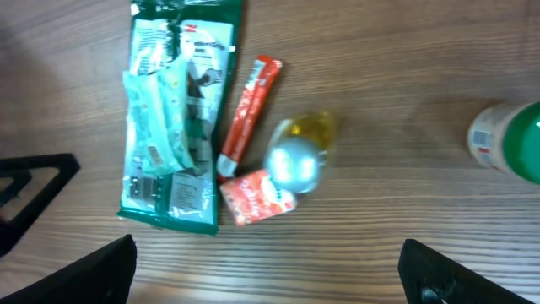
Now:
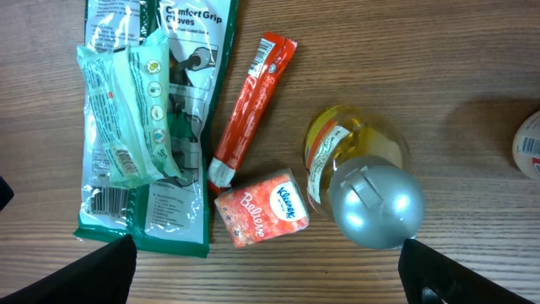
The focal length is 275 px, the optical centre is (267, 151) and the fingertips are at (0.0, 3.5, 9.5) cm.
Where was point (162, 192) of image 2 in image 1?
[182, 181]
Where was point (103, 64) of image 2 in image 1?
[140, 84]
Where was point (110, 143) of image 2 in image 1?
[143, 141]
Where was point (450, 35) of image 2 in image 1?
[406, 49]
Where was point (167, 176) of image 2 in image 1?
[185, 168]
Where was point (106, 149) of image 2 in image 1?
[141, 146]
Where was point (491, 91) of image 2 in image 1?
[446, 93]
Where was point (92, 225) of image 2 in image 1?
[130, 208]
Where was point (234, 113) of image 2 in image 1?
[236, 118]
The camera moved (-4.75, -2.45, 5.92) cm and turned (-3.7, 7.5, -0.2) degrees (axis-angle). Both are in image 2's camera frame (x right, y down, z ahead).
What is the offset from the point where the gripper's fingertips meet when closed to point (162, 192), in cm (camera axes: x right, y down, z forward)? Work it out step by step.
In image 1: (182, 181)
Lens distortion: small
Corrected for the turn = (182, 181) rotated by (3.7, -7.5, 0.2) degrees = (141, 164)
Shift in y = 164 - 192 = -28 px
Pixels from centre = 164 - 151 = 13 px
Depth = (focal length * move down - pixels from centre * move ahead) / shift = (275 * (-2.45) - 13 * 5.92) / (-28) = (-673.75 - 76.96) / (-28) = -750.71 / (-28) = 26.8 cm
Right of the camera = (x - centre x) * depth / focal length = (162 - 267) * 26.8 / 275 = -10.2 cm
Down from the camera = (y - centre y) * depth / focal length = (192 - 151) * 26.8 / 275 = 4.0 cm
From the fingertips = (right, down, depth) - fingertips = (-10.2, 4.0, 26.8) - (0.0, 3.5, 9.5) = (-10.2, 0.5, 17.3) cm
Between the fingers? no
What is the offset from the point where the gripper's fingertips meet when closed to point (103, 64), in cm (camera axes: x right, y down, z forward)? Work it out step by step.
In image 1: (140, 84)
Lens distortion: small, but the point shifts too little to triangulate reliably
Depth ≈ 22.1 cm
Right of the camera ≈ -13.3 cm
Down from the camera ≈ -7.1 cm
From the fingertips = (right, down, depth) - fingertips = (-13.3, -7.1, 22.1) - (0.0, 3.5, 9.5) = (-13.3, -10.6, 12.6) cm
Between the fingers? no
